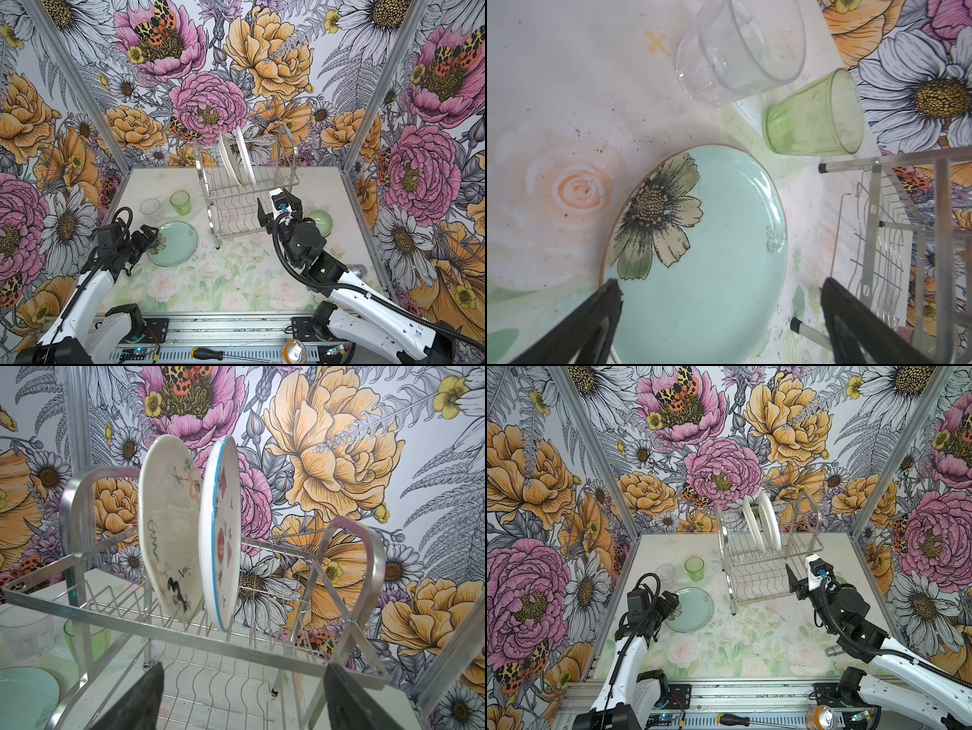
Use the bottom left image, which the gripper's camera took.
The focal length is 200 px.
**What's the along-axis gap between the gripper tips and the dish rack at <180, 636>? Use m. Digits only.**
0.048

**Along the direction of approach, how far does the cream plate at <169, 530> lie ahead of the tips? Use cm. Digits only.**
15.7

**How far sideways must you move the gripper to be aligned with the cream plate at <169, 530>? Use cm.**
left by 8.2

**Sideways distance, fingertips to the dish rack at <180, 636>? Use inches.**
left by 1.8

